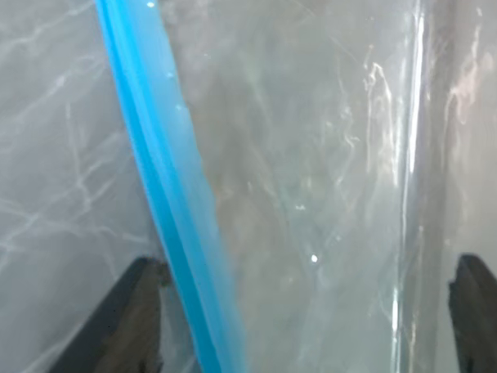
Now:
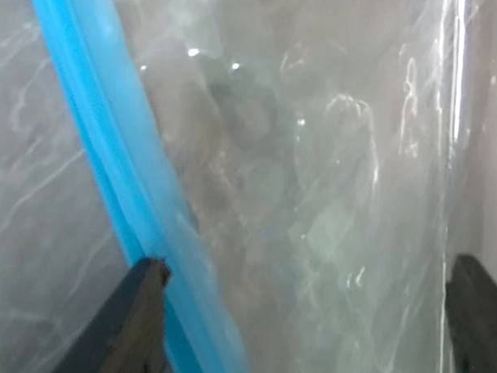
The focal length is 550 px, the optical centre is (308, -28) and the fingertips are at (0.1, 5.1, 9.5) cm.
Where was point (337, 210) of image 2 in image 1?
[327, 194]
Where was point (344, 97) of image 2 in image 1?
[338, 101]
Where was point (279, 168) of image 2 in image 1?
[285, 156]
